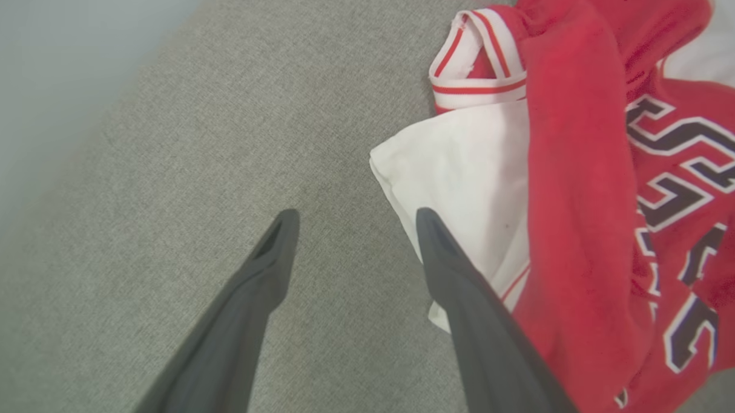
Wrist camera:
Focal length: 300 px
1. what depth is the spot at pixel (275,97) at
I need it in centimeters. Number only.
19.4
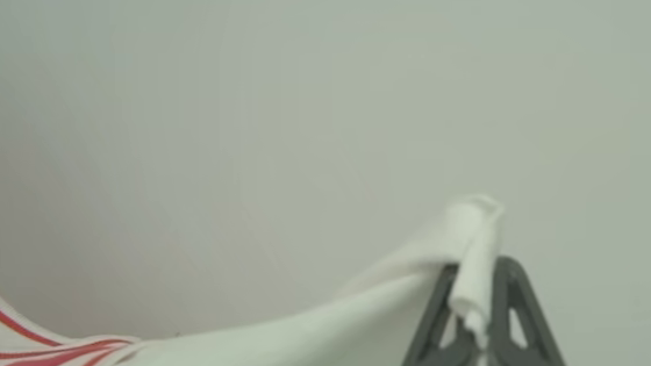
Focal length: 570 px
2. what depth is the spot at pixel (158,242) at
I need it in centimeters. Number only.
36.9
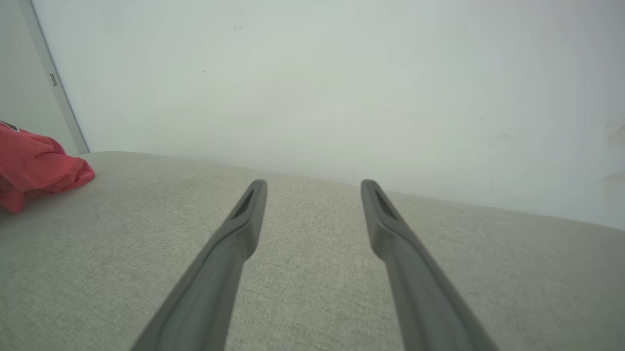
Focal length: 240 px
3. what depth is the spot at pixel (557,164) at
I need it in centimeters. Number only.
41.9
